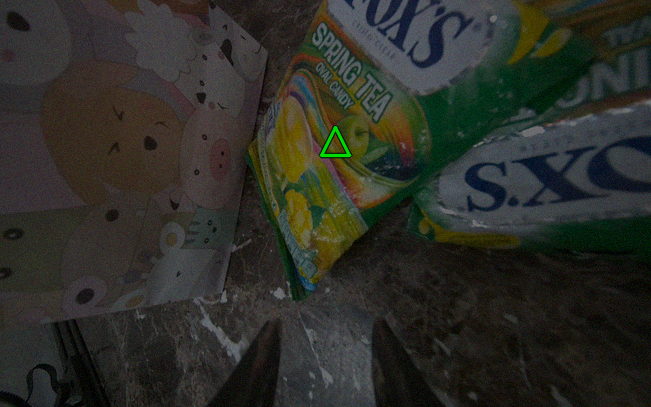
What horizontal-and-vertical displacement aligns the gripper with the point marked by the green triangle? right by 6 mm; up by 62 mm
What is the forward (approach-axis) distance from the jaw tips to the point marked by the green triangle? 48 mm
